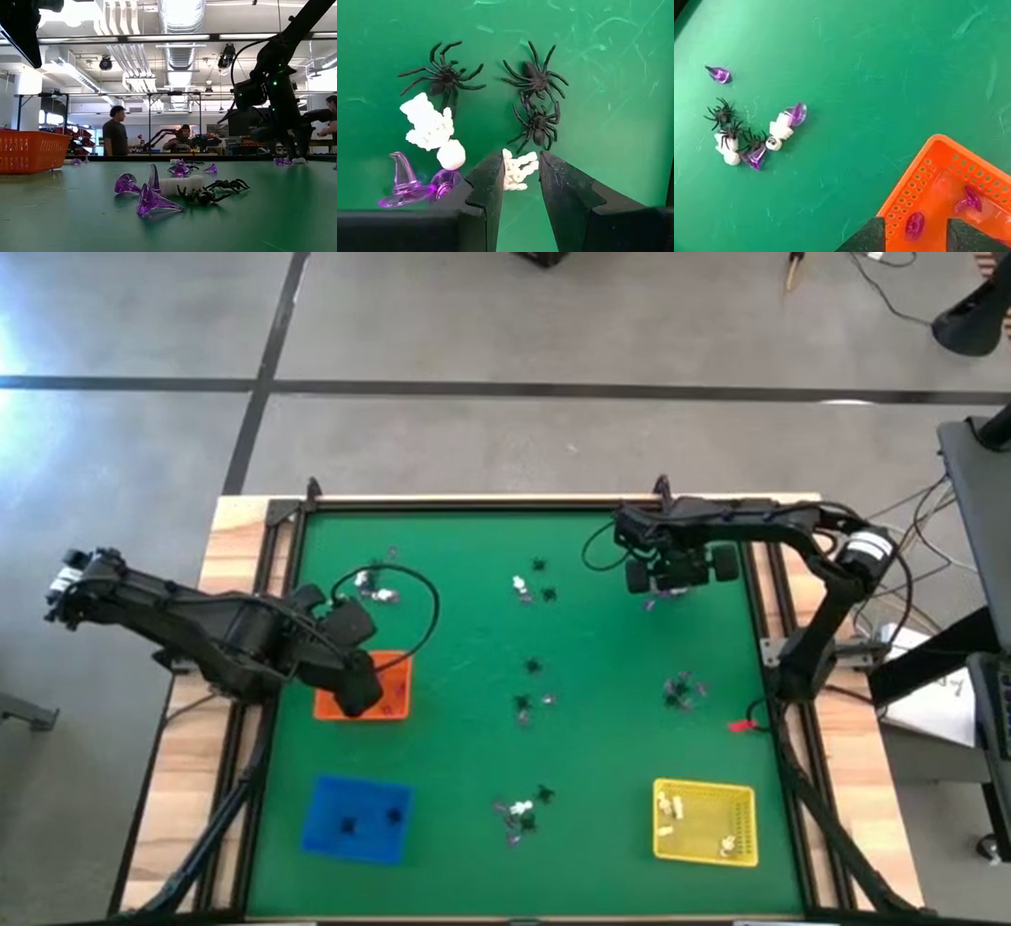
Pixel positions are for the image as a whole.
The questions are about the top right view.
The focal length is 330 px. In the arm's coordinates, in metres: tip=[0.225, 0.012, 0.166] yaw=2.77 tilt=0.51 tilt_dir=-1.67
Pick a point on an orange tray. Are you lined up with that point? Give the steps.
Orange tray: at (991, 208)
Going straight down, the gripper lands at: (930, 225)
Error right in the image ≈ 0.049 m
Error up in the image ≈ 0.014 m
Image right, in the arm's axes = (cos(yaw), sin(yaw)) = (cos(2.77), sin(2.77)) = (-0.932, 0.363)
Image up, in the arm's axes = (-sin(yaw), cos(yaw)) = (-0.363, -0.932)
Move = error right * image right + error up * image up = 0.049 * (-0.932, 0.363) + 0.014 * (-0.363, -0.932) = (-0.051, 0.005) m
Goal = tip + move = (0.225, 0.012) + (-0.051, 0.005) = (0.174, 0.017) m
Length of the move = sqrt((-0.051)^2 + 0.005^2) = 0.051 m
Lined up (within 0.02 m)? 0.051 >= 0.02, so no
